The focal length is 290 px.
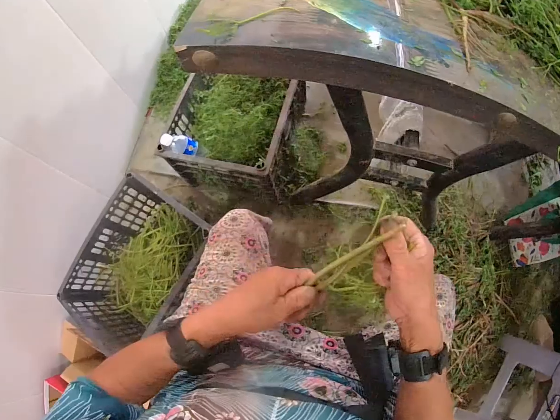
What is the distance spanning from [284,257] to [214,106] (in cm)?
54.6

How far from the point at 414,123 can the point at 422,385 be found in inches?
20.24

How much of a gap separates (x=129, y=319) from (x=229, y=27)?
95.2cm

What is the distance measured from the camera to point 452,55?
23.1 centimetres

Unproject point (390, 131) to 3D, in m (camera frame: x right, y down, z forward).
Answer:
(0.260, -0.182, 0.620)

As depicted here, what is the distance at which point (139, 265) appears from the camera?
0.754 metres

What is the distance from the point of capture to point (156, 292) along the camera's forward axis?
2.531 ft

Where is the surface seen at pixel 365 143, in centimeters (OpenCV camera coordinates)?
(16.1, -12.3, 50.9)

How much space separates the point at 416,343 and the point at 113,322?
887mm

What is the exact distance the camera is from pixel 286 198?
97.4 cm

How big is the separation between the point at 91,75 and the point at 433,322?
113.2 centimetres

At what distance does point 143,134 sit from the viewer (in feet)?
3.586

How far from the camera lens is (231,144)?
2.654ft

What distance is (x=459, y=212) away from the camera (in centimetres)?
89.5

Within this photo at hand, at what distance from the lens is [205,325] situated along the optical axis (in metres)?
0.256

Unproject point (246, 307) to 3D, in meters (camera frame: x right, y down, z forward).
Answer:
(-0.030, 0.092, 0.259)

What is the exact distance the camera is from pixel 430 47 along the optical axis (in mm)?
234

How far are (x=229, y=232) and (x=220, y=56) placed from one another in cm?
29.1
